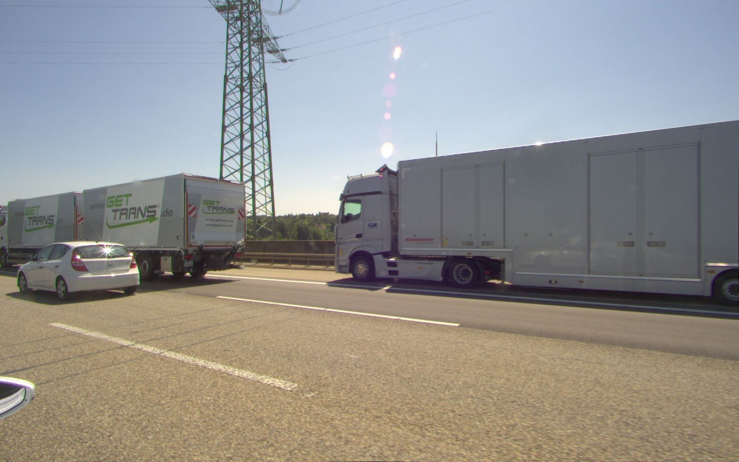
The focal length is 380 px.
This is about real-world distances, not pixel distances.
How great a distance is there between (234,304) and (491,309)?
19.3 feet

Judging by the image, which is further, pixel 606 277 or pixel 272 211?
pixel 272 211

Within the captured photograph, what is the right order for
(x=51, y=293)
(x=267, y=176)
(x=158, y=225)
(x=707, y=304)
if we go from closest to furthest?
(x=707, y=304) → (x=51, y=293) → (x=158, y=225) → (x=267, y=176)

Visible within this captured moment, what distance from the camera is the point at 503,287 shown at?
40.1 feet

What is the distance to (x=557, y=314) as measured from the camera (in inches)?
303

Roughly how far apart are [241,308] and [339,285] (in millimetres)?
4510

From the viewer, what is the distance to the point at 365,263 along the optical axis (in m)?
13.5

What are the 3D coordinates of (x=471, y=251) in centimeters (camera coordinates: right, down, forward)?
(307, 38, 1142)

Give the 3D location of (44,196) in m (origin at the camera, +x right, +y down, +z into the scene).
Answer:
(-16.19, -1.96, 18.79)

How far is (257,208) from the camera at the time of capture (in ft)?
207

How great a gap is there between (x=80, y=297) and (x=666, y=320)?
1357 cm

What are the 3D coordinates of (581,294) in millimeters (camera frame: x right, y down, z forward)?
(5803, 1486, 10356)

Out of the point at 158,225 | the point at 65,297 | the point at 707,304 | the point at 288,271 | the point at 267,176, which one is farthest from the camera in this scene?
the point at 267,176

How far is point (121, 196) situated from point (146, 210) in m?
1.92

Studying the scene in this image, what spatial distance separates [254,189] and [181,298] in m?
49.2

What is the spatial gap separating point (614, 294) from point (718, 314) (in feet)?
9.05

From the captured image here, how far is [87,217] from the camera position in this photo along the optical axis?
16541 mm

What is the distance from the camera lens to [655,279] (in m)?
9.14

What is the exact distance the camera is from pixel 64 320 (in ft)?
23.6

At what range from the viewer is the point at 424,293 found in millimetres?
10733

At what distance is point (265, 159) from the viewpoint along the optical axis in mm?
59295

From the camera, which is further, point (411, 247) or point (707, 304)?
point (411, 247)

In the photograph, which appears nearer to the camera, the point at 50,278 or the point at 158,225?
the point at 50,278
